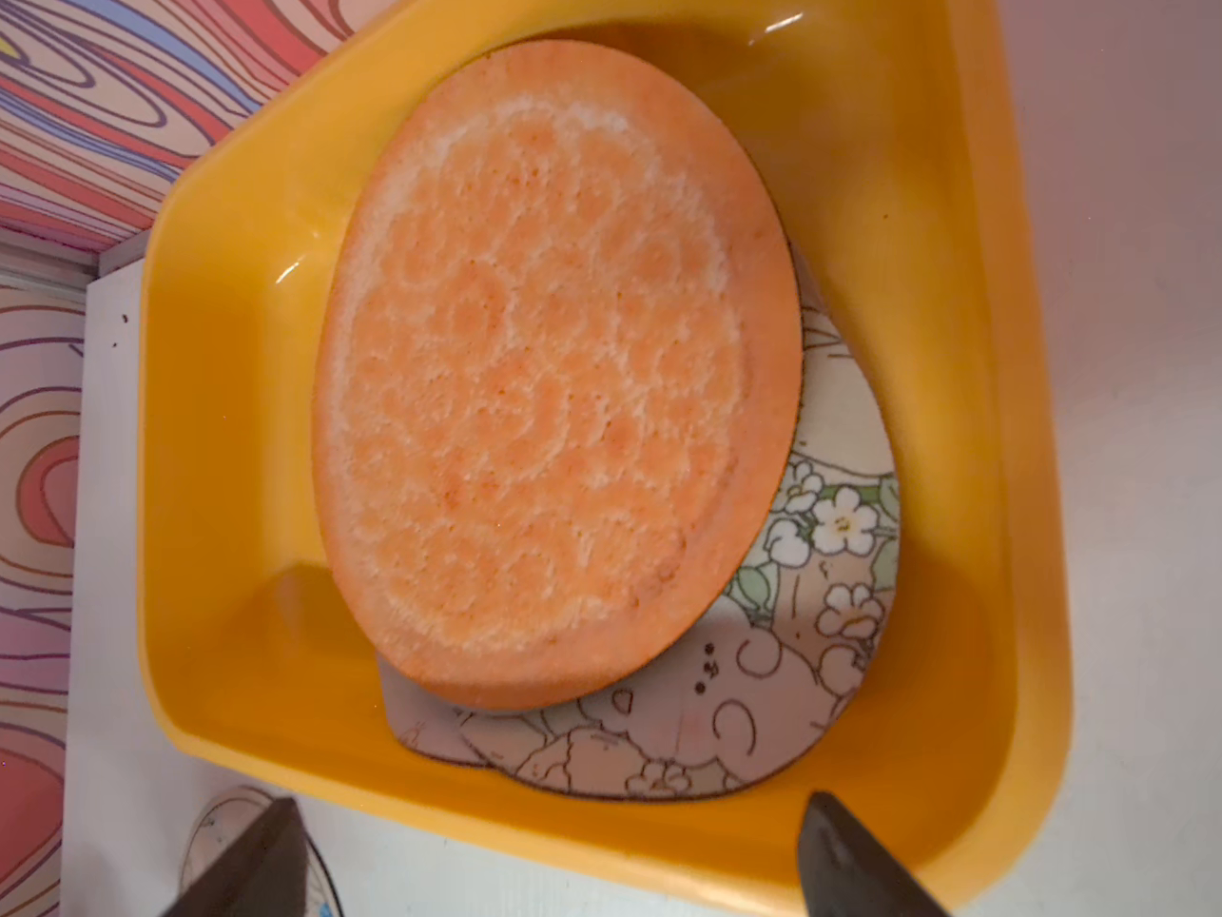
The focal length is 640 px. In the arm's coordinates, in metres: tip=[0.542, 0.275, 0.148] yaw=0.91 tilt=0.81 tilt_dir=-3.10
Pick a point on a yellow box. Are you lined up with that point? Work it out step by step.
Yellow box: at (812, 9)
Where the gripper would land if it went straight down: (772, 706)
Error right in the image ≈ 0.014 m
Error up in the image ≈ 0.200 m
Image right, in the arm's axes = (cos(yaw), sin(yaw)) = (cos(0.91), sin(0.91)) = (0.614, 0.790)
Image up, in the arm's axes = (-sin(yaw), cos(yaw)) = (-0.790, 0.614)
Move = error right × image right + error up × image up = 0.014 × (0.614, 0.790) + 0.200 × (-0.790, 0.614) = (-0.149, 0.134) m
Target = tip + move = (0.542, 0.275) + (-0.149, 0.134) = (0.393, 0.409) m
Distance to move = √((-0.149)² + 0.134²) = 0.200 m
Lined up (within 0.02 m)? 0.200 ≥ 0.02, so no
